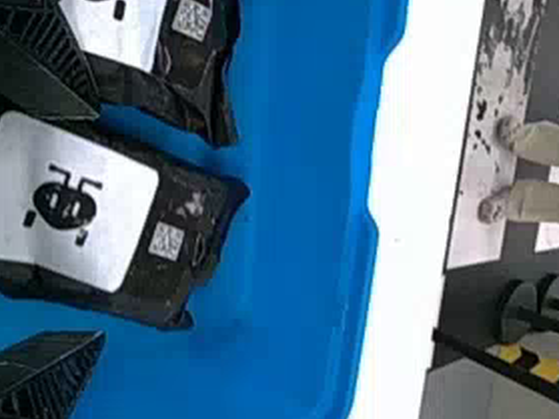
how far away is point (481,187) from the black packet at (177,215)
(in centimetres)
About 182.9 centimetres
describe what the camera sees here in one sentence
A blue bin on a white surface holds black packets with white labels, with black gripper fingers at the left edge and someone's feet on the floor at the right.
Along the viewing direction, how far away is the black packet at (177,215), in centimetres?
About 19.6 centimetres
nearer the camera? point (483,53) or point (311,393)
Point (311,393)
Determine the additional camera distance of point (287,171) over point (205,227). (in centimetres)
About 3.2 centimetres
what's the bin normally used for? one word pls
Storage
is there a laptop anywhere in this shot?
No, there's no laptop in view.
